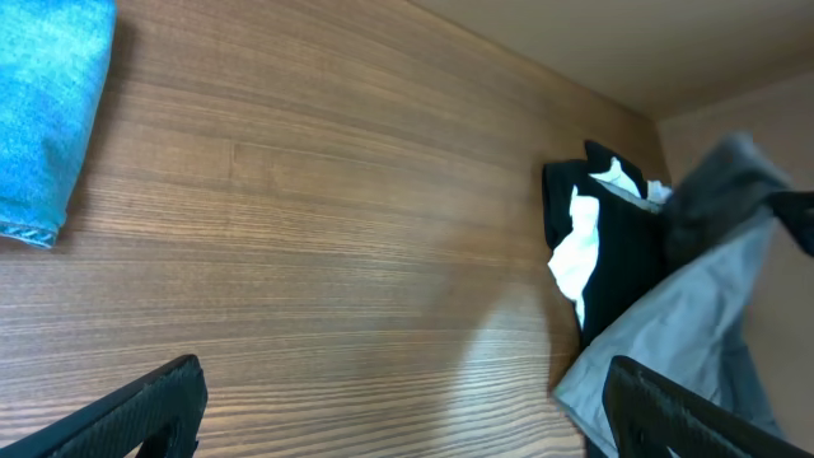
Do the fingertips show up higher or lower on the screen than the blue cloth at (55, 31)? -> The fingertips are lower in the 2D image.
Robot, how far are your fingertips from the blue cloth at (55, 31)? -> Estimated at 37.5cm.
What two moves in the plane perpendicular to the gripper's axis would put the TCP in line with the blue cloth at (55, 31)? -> Go 25.9cm left and 7.1cm up.
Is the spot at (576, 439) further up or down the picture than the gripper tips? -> In the picture, the spot at (576, 439) appears further down.
